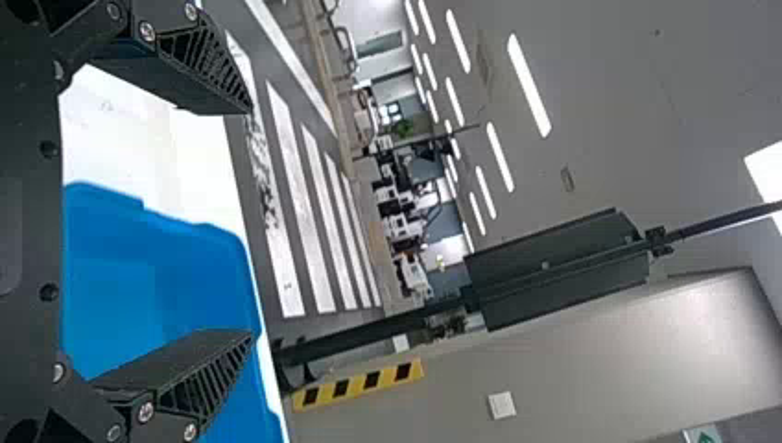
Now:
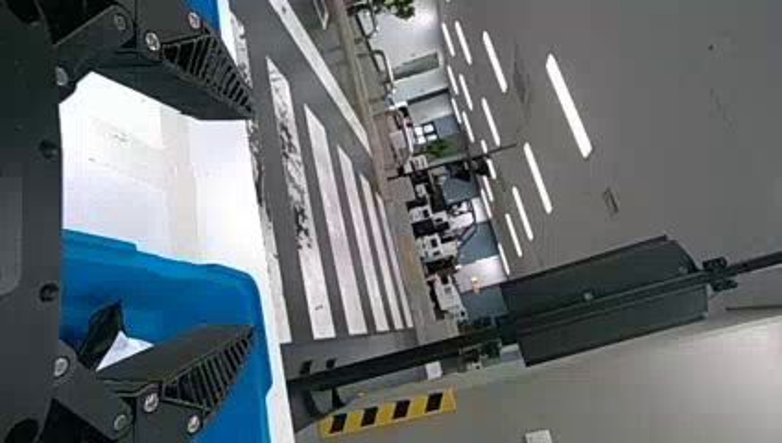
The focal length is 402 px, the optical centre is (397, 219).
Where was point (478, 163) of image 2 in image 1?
[442, 143]
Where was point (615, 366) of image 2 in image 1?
[569, 330]
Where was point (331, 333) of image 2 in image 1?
[300, 311]
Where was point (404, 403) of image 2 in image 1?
[374, 374]
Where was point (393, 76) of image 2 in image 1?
[357, 54]
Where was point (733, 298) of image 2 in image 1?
[670, 263]
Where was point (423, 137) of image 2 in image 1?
[387, 117]
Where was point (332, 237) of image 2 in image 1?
[299, 216]
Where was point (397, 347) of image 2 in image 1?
[365, 321]
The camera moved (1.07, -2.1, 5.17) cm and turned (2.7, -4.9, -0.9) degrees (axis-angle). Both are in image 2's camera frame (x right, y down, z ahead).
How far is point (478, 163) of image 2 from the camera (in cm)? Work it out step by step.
Same point in image 1: (442, 143)
Lens distortion: small
With the camera's turn undone = (442, 143) rotated by (-2.7, 4.9, 0.9) degrees = (478, 163)
Disparity in x = 478 - 478 = 0 px, too small to triangulate
Estimated depth ≈ 743.5 cm
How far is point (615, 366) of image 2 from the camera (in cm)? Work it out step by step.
Same point in image 1: (569, 330)
Lens distortion: small
With the camera's turn undone = (569, 330) rotated by (-2.7, 4.9, 0.9) degrees = (612, 359)
Disparity in y = 359 - 366 = -7 px, too small to triangulate
Estimated depth ≈ 207.5 cm
